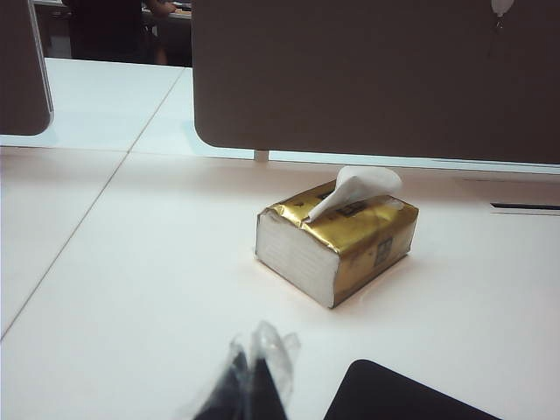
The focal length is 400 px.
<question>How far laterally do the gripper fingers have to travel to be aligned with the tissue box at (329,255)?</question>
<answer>41 millimeters right</answer>
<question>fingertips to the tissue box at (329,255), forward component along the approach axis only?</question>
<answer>201 millimeters</answer>
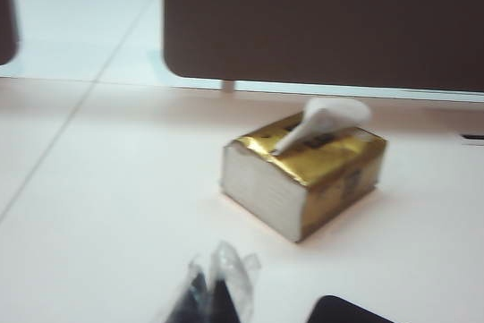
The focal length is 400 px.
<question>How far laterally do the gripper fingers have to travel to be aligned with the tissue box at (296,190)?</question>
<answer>47 millimeters right</answer>
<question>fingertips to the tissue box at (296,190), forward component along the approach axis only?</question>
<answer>197 millimeters</answer>
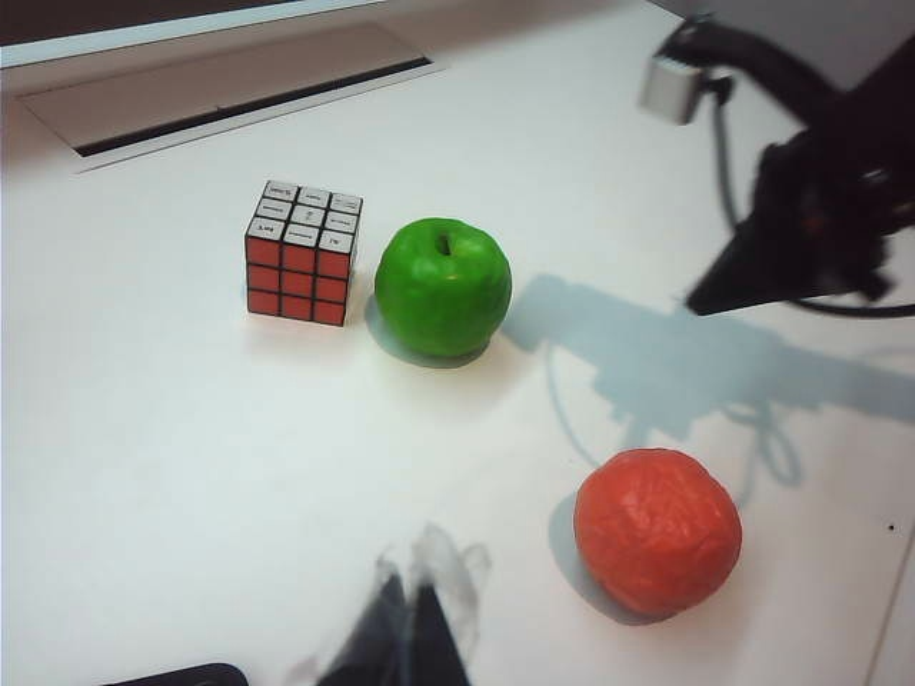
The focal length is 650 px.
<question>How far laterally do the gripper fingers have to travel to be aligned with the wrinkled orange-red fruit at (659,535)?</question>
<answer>86 millimeters right</answer>
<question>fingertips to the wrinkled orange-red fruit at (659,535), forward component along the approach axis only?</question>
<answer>133 millimeters</answer>
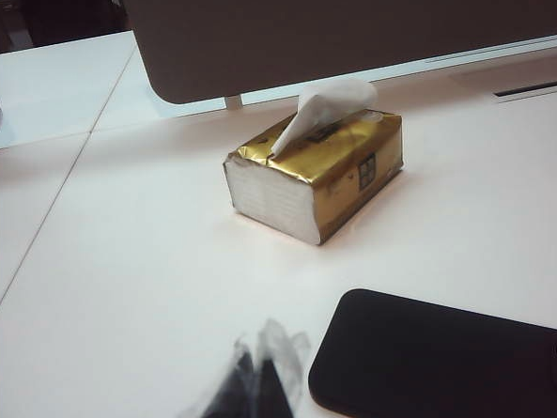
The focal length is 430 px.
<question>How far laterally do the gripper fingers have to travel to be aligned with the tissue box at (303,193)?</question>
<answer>13 millimeters right</answer>
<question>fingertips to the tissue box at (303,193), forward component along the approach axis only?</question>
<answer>211 millimeters</answer>
